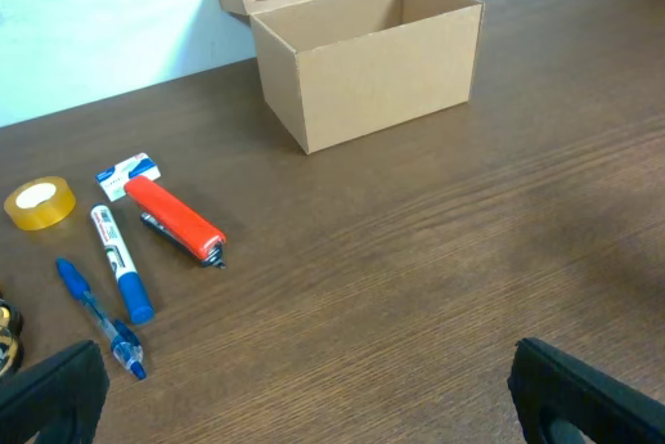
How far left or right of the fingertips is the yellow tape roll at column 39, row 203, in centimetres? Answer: 24.3 left
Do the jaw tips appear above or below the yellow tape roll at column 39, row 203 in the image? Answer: Below
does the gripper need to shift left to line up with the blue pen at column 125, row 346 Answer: Yes
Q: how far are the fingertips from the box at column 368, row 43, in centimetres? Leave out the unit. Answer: 32.8
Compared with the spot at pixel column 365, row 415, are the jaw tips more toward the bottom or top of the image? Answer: Top
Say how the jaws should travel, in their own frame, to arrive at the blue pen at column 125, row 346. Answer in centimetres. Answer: 11.7 left, then 11.8 down, then 12.6 forward
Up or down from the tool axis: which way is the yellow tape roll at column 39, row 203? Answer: down
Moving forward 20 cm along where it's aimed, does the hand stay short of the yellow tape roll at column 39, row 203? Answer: Yes
